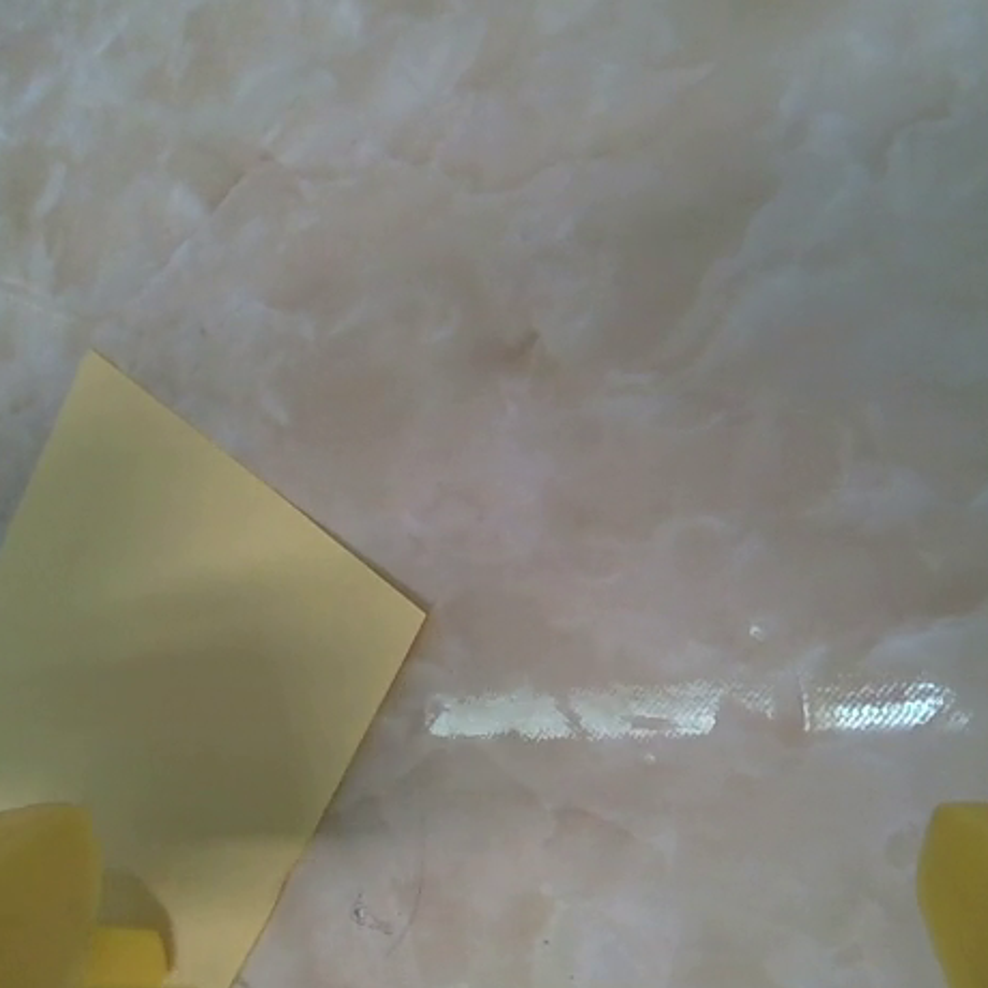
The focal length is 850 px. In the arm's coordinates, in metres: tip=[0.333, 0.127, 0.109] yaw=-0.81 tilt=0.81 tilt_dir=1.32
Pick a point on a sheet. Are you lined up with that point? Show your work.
Sheet: at (162, 666)
Where the gripper would land if lowered vertically: (733, 777)
Gap right in the picture: about -0.176 m
Gap up in the picture: about 0.027 m
Picture right, in the arm's axes = (cos(yaw), sin(yaw)) = (cos(-0.81), sin(-0.81)) = (0.689, -0.724)
Picture up, in the arm's axes = (-sin(yaw), cos(yaw)) = (0.724, 0.689)
Move = gap right * picture right + gap up * picture up = -0.176 * (0.689, -0.724) + 0.027 * (0.724, 0.689) = (-0.102, 0.146) m
New position = tip + move = (0.333, 0.127) + (-0.102, 0.146) = (0.231, 0.273) m
Distance to move = sqrt((-0.102)^2 + 0.146^2) = 0.178 m
Lined up (within 0.02 m)? 0.178 >= 0.02, so no
